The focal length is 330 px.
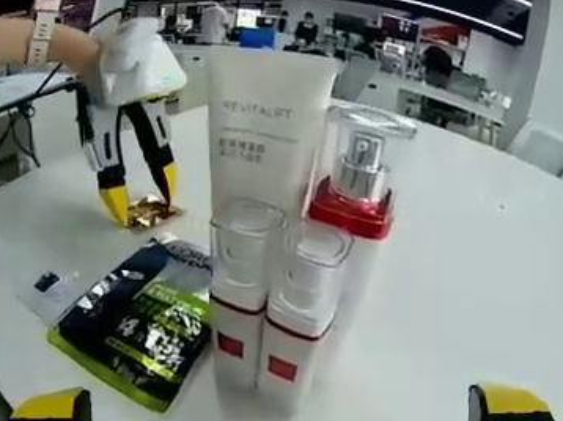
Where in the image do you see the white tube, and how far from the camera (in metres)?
[268, 128], 0.143 metres

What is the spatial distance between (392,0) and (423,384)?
5.509 metres

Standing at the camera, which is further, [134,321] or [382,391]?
[134,321]

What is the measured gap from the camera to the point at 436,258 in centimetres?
34.2

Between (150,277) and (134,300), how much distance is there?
0.100ft

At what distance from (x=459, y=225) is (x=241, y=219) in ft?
1.275

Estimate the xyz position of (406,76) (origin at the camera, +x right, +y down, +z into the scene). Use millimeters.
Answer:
(1282, -1422, 3095)

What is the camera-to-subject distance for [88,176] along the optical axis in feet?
1.410

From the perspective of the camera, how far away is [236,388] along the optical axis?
0.184 meters

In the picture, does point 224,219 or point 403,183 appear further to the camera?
point 403,183

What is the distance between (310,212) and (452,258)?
0.276m

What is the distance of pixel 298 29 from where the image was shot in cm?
467.0

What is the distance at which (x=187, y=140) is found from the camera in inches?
23.09

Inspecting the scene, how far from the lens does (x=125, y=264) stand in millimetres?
274

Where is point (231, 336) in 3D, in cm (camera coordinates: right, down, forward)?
(-2.5, 6.3, 15.6)

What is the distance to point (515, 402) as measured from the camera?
71mm

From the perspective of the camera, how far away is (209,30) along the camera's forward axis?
4.186 m

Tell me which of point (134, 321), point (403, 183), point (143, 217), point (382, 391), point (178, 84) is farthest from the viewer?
point (403, 183)

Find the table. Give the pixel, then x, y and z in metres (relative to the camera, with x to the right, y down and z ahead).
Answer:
(535, 294), at (0.302, 0.090, 0.301)
